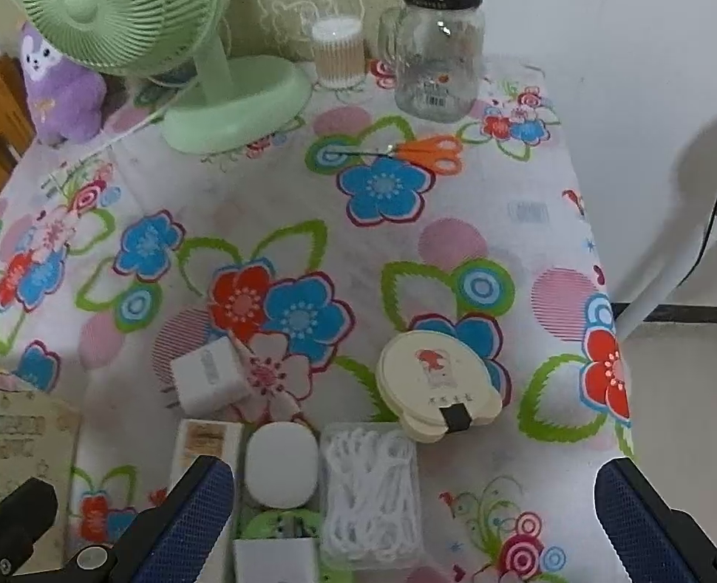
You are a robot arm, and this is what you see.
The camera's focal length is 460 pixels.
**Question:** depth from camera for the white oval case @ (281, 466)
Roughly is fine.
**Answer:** Around 26 centimeters.

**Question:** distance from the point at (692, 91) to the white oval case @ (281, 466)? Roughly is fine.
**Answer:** Around 69 centimeters.

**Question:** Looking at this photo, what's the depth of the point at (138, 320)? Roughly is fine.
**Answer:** Around 35 centimeters.

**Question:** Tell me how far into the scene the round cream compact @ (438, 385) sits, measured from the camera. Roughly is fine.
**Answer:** Around 27 centimeters.

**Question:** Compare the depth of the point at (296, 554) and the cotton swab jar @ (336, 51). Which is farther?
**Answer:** The cotton swab jar @ (336, 51).

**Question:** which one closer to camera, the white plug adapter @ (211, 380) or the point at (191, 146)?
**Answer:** The white plug adapter @ (211, 380).

